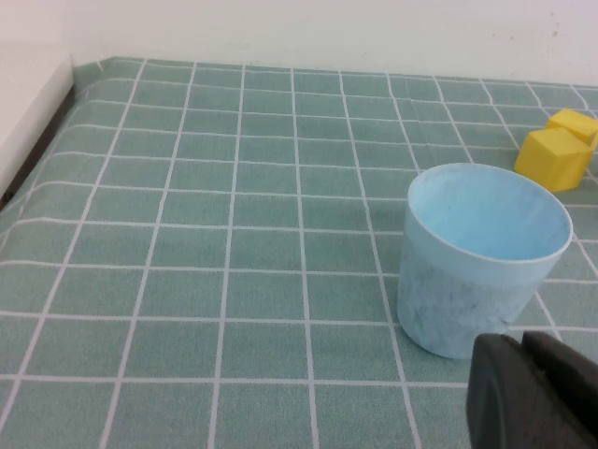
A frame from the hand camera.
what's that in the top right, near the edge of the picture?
yellow blocks

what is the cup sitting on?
the cup is on a green surface with a grid of pale lines.

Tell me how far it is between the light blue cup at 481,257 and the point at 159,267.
19.0 centimeters.

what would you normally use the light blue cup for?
holding drinks

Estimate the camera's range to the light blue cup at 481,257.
25.2 centimeters.

